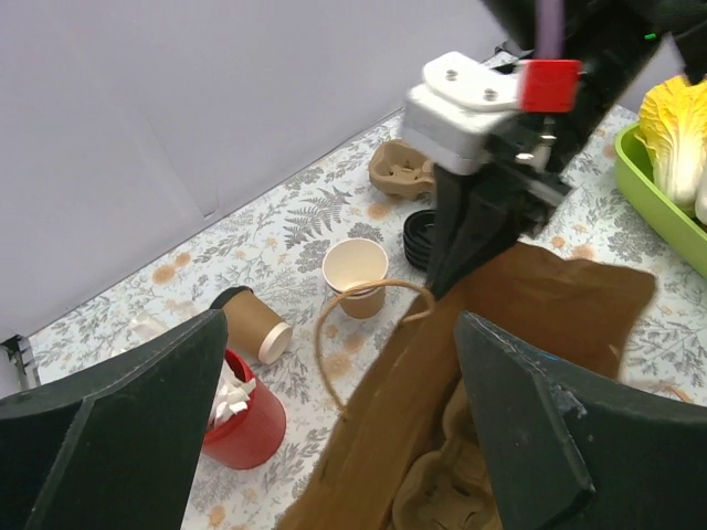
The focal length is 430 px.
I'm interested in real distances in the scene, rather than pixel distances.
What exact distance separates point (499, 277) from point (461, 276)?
0.039 m

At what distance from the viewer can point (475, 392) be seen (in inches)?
5.03

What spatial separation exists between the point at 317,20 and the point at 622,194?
572 millimetres

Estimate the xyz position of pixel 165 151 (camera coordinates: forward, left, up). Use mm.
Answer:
(681, 284, 185)

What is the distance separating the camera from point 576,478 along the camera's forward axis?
0.073 m

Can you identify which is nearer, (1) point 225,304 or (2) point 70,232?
(1) point 225,304

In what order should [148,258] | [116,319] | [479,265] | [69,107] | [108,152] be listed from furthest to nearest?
[148,258] > [116,319] > [108,152] > [69,107] > [479,265]

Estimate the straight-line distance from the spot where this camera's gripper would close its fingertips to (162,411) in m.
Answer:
0.066

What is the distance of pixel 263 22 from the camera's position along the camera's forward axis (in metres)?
0.649

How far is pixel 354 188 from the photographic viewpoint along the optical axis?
2.608 ft

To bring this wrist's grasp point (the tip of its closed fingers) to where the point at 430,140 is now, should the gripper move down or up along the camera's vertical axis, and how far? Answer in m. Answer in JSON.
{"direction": "up", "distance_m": 0.076}

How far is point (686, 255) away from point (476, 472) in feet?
1.433

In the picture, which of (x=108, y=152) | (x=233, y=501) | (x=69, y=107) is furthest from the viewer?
(x=108, y=152)

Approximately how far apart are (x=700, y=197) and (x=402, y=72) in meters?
0.559

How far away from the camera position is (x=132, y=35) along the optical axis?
1.836 feet

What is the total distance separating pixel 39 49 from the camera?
512 mm

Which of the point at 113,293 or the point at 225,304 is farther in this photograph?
the point at 113,293

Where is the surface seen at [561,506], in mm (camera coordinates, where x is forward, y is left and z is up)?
(78, -40, -43)

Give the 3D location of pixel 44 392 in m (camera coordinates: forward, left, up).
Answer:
(0.078, 0.054, -0.022)

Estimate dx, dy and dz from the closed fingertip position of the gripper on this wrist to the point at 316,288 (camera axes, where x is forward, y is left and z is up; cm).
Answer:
(53.5, 4.3, -1.3)

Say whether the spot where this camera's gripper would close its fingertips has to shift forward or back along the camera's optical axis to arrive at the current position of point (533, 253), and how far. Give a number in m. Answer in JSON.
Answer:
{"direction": "forward", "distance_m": 0.154}

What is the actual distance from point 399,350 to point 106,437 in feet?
0.841

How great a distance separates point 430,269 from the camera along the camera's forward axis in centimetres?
30.7

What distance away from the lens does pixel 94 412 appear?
0.072m

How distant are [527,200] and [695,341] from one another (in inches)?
18.93

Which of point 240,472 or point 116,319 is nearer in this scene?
point 240,472

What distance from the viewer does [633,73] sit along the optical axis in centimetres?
23.9
